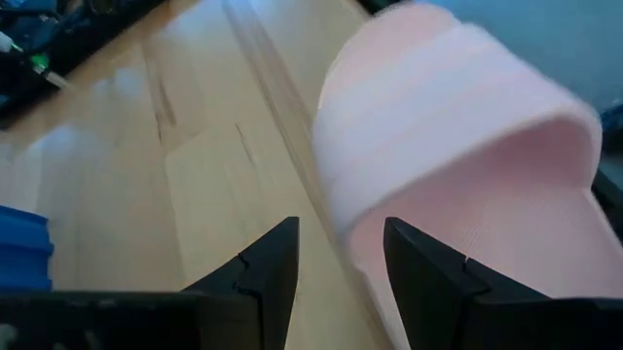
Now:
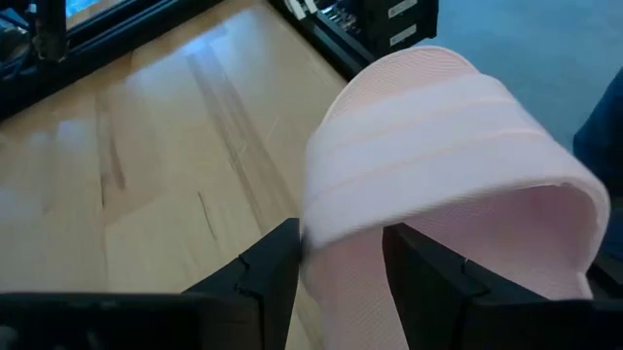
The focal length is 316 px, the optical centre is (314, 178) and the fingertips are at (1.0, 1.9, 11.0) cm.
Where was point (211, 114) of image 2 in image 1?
[245, 56]
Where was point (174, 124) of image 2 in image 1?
[213, 67]
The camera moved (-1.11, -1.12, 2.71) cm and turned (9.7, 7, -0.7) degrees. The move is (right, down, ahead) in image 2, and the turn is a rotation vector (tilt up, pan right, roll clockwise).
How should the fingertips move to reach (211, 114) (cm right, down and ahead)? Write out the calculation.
Same point in image 1: (245, 56)
Lens distortion: small
With the camera's turn undone = (245, 56) rotated by (-9.7, -7, 0.7) degrees = (209, 110)
Disparity in y = 110 - 114 = -4 px, too small to triangulate
Estimated depth ≈ 28.9 cm
Right of the camera = (x - centre x) · depth / focal length = (211 - 314) · 28.9 / 316 = -9.4 cm
Down from the camera = (y - centre y) · depth / focal length = (114 - 178) · 28.9 / 316 = -5.9 cm
From the fingertips = (right, down, depth) - fingertips = (-9.4, -5.9, 28.9) - (1.0, 1.9, 11.0) = (-10.4, -7.8, 17.9) cm
Would closing now pinch that exact spot? no
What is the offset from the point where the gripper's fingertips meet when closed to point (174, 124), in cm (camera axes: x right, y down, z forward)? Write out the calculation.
Same point in image 1: (213, 67)
Lens distortion: small
With the camera's turn undone = (213, 67) rotated by (-9.7, -7, 0.7) degrees = (175, 119)
Disparity in y = 119 - 124 = -5 px, too small to triangulate
Estimated depth ≈ 29.3 cm
Right of the camera = (x - centre x) · depth / focal length = (174 - 314) · 29.3 / 316 = -13.0 cm
Down from the camera = (y - centre y) · depth / focal length = (124 - 178) · 29.3 / 316 = -5.0 cm
From the fingertips = (right, down, depth) - fingertips = (-13.0, -5.0, 29.3) - (1.0, 1.9, 11.0) = (-14.0, -6.9, 18.3) cm
Would closing now pinch that exact spot? no
